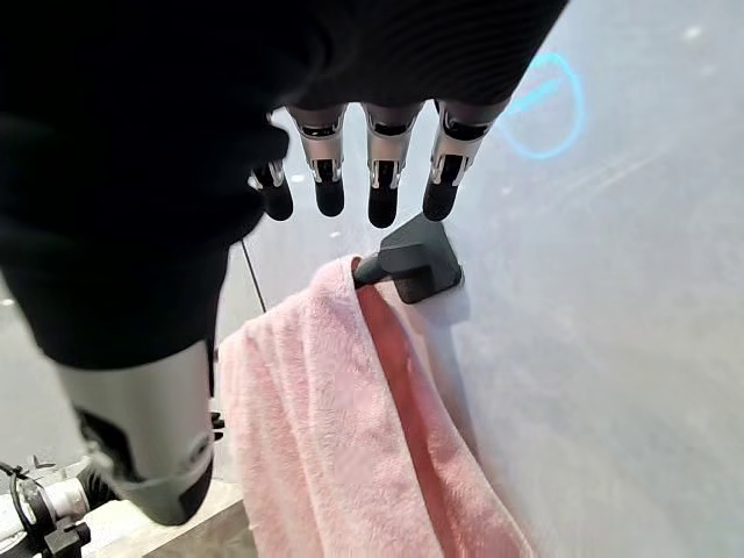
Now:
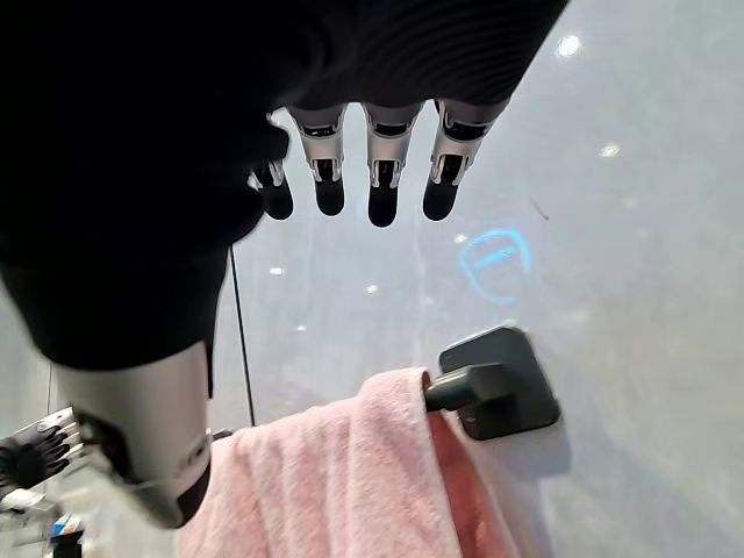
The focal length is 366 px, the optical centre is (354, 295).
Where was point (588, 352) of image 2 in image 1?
[487, 223]
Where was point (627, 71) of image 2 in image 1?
out of view
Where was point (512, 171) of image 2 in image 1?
hidden
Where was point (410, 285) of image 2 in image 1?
hidden
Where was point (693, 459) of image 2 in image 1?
[549, 298]
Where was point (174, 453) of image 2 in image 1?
on the gripper
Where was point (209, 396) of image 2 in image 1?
on the gripper
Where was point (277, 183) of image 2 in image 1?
on the gripper
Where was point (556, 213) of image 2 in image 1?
hidden
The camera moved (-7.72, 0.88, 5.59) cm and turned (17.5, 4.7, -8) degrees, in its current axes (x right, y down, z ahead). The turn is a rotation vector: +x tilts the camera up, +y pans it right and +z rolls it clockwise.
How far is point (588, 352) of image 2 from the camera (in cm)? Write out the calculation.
In image 1: (487, 223)
Lens distortion: small
With the camera's turn undone = (487, 223) rotated by (-17.5, -4.7, 8) degrees = (454, 353)
Shift in x = 454 - 588 = -134 px
Pixels from centre = 454 - 354 = 100 px
Depth = (focal length * move right - pixels from centre * move ahead) / shift = (366 * (-7.72) - 100 * 5.59) / (-134) = (-2825.52 - 559) / (-134) = -3384.52 / (-134) = 25.3 cm
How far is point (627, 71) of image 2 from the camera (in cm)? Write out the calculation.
In image 1: out of view, so can't triangulate
Depth by eye: about 27.5 cm
